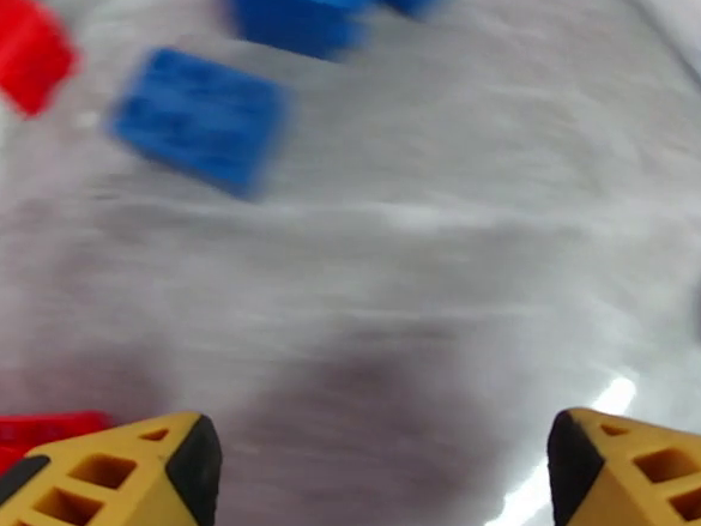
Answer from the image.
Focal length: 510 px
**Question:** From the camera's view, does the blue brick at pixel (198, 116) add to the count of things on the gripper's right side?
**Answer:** no

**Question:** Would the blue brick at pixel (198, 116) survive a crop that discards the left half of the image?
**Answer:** no

